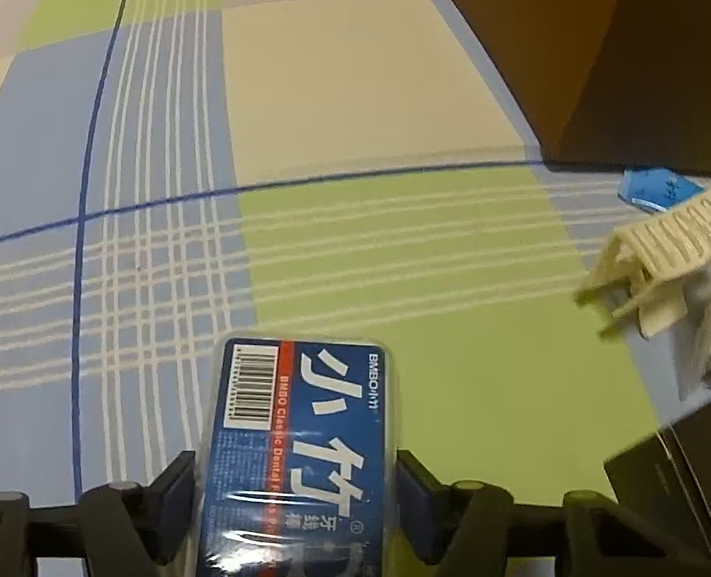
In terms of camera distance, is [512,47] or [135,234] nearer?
[135,234]

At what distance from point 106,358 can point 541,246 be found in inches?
7.36

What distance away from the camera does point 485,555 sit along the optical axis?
2.91 inches

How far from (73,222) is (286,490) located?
160mm

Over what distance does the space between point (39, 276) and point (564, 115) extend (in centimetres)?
24.8

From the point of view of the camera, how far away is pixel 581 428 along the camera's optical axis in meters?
0.180

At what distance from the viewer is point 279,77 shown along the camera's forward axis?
0.269 m

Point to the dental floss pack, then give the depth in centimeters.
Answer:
(298,468), 13.0 centimeters

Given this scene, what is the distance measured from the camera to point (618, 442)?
17.7cm

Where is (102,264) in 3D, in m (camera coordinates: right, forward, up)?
(-0.104, 0.199, 0.011)

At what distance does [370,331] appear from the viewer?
7.66 inches

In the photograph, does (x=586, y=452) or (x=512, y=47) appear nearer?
(x=586, y=452)

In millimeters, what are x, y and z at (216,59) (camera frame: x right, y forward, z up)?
(-77, 276, 134)

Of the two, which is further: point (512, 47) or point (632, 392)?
point (512, 47)

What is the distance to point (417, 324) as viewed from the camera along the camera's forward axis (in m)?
0.198

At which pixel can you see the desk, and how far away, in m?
(372, 96), 0.267 m

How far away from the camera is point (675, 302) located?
0.195 m

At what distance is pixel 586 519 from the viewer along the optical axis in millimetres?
83

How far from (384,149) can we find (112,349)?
152 mm
